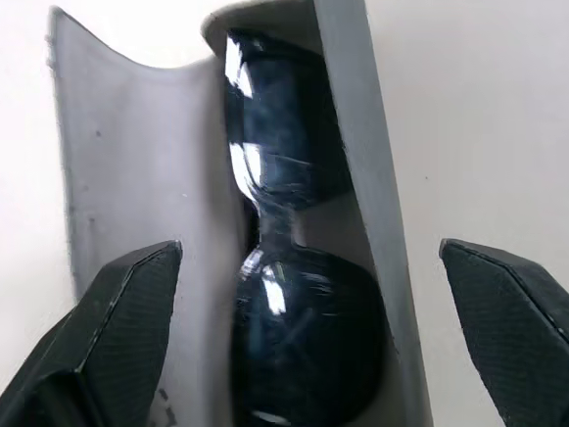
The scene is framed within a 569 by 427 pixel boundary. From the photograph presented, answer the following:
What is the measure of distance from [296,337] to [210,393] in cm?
3.4

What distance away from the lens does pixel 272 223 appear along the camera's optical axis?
0.364ft

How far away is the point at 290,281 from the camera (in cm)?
10.5

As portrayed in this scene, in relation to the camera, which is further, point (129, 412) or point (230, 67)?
point (230, 67)

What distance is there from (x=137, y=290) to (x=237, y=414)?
51mm

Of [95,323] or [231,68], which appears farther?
[231,68]

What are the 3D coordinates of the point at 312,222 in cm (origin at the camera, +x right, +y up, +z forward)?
(0.8, -0.3, 11.7)

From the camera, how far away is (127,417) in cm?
6.6

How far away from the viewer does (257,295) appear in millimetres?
104

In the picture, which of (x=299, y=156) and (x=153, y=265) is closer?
(x=153, y=265)

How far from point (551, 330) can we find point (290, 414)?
0.216 feet

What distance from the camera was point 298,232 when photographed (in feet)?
0.37

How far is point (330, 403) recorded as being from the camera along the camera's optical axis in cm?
10.1

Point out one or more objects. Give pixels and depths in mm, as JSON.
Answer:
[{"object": "sunglasses", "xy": [295, 317], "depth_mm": 103}]

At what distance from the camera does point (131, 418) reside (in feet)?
0.22

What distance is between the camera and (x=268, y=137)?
4.47 inches

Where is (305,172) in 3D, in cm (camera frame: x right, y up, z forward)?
(0.6, 1.2, 11.4)

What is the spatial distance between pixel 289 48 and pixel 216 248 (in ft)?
0.22
